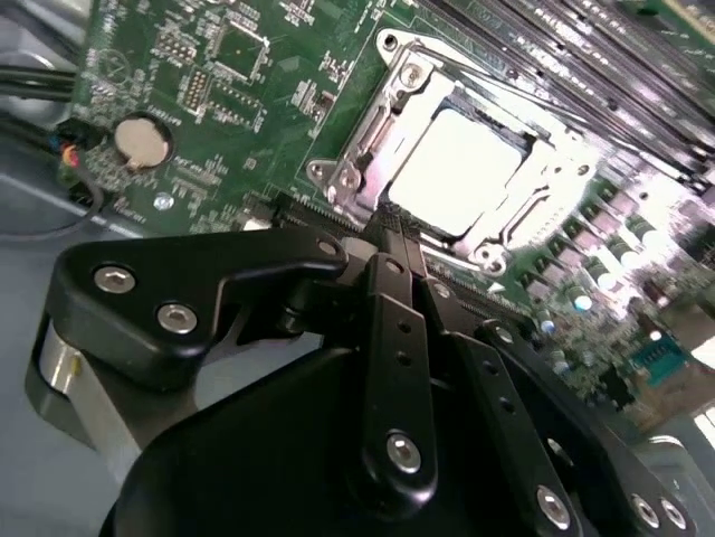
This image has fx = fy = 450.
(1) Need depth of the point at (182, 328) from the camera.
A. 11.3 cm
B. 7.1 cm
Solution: B. 7.1 cm
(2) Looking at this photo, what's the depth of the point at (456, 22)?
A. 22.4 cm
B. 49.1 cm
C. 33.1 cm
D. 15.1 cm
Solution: D. 15.1 cm
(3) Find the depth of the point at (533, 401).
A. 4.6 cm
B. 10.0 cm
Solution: B. 10.0 cm
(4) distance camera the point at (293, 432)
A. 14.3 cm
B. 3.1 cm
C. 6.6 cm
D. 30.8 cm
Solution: C. 6.6 cm
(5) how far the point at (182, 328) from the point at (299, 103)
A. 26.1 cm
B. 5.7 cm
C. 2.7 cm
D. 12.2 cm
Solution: D. 12.2 cm
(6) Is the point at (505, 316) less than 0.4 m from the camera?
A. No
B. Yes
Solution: B. Yes
